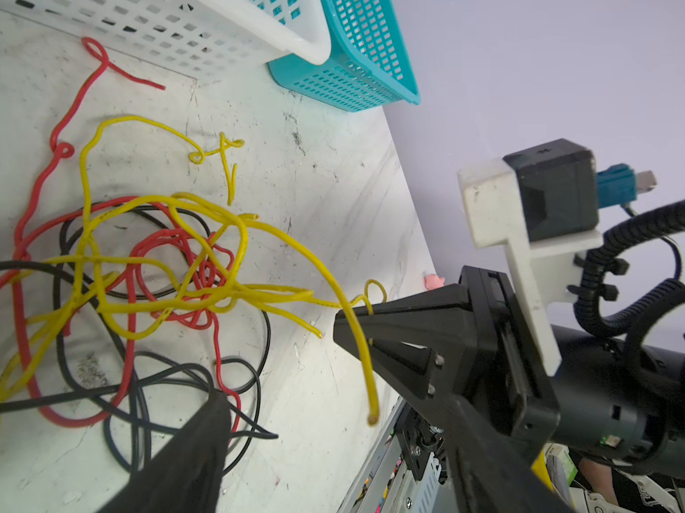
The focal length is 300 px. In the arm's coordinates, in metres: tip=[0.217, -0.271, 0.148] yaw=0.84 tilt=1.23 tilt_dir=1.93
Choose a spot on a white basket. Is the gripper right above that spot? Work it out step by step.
White basket: pixel (204, 29)
Where the gripper would land: (147, 423)
Error right in the image ≈ -0.057 m (measured parallel to the ground, though from here the point appears right of the landing spot)
Error up in the image ≈ 0.199 m
Image right, in the arm's axes = (cos(yaw), sin(yaw)) = (cos(0.84), sin(0.84)) = (0.667, 0.745)
Image up, in the arm's axes = (-sin(yaw), cos(yaw)) = (-0.745, 0.667)
Move = error right × image right + error up × image up = -0.057 × (0.667, 0.745) + 0.199 × (-0.745, 0.667) = (-0.186, 0.090) m
New position = tip + move = (0.217, -0.271) + (-0.186, 0.090) = (0.031, -0.181) m
Distance to move = √((-0.186)² + 0.090²) = 0.207 m
Lined up (within 0.02 m)? 0.207 ≥ 0.02, so no
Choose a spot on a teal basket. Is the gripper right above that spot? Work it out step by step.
Teal basket: pixel (346, 84)
Where the gripper would land: (147, 423)
Error right in the image ≈ 0.098 m
Error up in the image ≈ 0.335 m
Image right, in the arm's axes = (cos(yaw), sin(yaw)) = (cos(0.84), sin(0.84)) = (0.667, 0.745)
Image up, in the arm's axes = (-sin(yaw), cos(yaw)) = (-0.745, 0.667)
Move = error right × image right + error up × image up = 0.098 × (0.667, 0.745) + 0.335 × (-0.745, 0.667) = (-0.184, 0.296) m
New position = tip + move = (0.217, -0.271) + (-0.184, 0.296) = (0.033, 0.025) m
Distance to move = √((-0.184)² + 0.296²) = 0.349 m
Lined up (within 0.02 m)? 0.349 ≥ 0.02, so no
